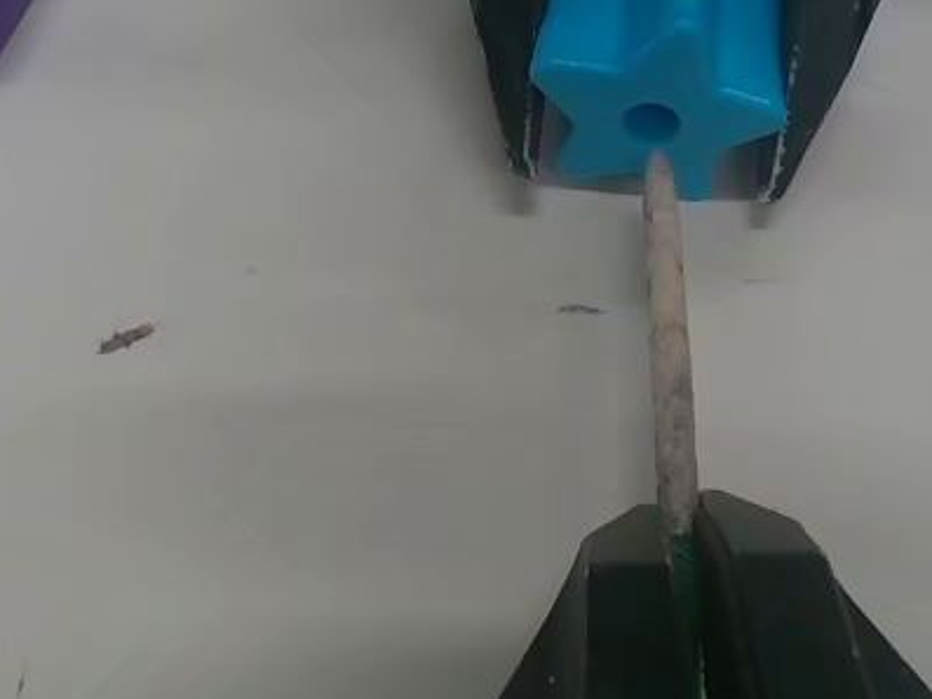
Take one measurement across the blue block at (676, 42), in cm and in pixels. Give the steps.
Real span ~ 3.1 cm
Endpoints: (537, 49), (779, 37)
Apparent span = sqrt((779 - 537)**2 + (49 - 37)**2) = 242 px
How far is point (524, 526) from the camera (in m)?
0.112
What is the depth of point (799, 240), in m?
0.129
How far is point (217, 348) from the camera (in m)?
0.122
